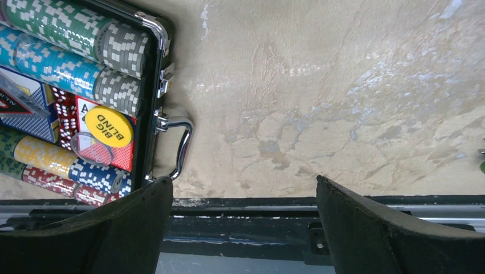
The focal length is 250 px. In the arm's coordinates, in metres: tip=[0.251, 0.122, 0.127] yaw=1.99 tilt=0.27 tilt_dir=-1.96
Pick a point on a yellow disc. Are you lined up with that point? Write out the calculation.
Yellow disc: at (110, 128)
Where the gripper would land: (268, 96)
Offset right in the picture ≈ -0.158 m
Offset up in the picture ≈ -0.030 m
Picture right, in the arm's axes = (cos(yaw), sin(yaw)) = (cos(1.99), sin(1.99)) = (-0.407, 0.913)
Picture up, in the arm's axes = (-sin(yaw), cos(yaw)) = (-0.913, -0.407)
Move = offset right × picture right + offset up × picture up = -0.158 × (-0.407, 0.913) + (-0.030) × (-0.913, -0.407) = (0.092, -0.132) m
Target = tip + move = (0.251, 0.122) + (0.092, -0.132) = (0.343, -0.010) m
Distance to move = √(0.092² + (-0.132)²) = 0.161 m
Lined up (within 0.02 m)? 0.161 ≥ 0.02, so no
